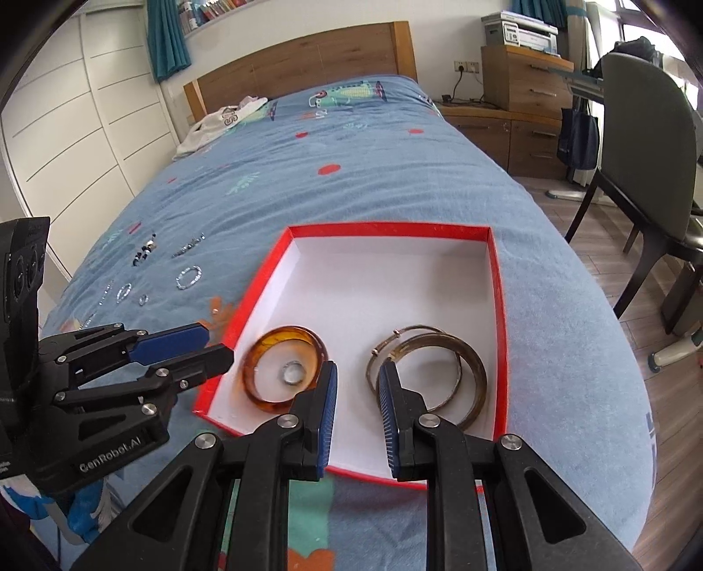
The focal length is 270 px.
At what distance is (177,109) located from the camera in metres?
1.359

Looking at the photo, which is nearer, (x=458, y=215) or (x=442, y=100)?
(x=458, y=215)

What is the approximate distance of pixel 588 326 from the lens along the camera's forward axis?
0.575 ft

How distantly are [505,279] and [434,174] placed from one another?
0.765 feet

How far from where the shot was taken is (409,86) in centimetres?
104.6

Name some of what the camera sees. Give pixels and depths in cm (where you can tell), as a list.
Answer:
- thin metal bangle [413, 332]
- amber bangle [264, 347]
- grey chair [642, 141]
- white garment [220, 119]: 111.6 cm
- small silver ring [293, 374]
- brown bangle [477, 374]

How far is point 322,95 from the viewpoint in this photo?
106.5 centimetres

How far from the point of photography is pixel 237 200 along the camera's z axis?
453 mm

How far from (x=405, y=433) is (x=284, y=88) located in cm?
191.9

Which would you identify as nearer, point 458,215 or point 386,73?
point 458,215

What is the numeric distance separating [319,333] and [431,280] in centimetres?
11.0

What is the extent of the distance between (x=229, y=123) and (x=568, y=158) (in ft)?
6.031

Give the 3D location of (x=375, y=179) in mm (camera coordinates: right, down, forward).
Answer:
(26, -186, 391)

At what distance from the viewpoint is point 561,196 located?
1.151 metres

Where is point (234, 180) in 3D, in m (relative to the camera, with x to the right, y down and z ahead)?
(-0.289, -0.280, 0.545)

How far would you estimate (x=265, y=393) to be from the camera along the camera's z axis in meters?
0.199

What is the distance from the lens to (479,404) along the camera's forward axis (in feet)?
0.514

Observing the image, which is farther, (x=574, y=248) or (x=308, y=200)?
(x=574, y=248)
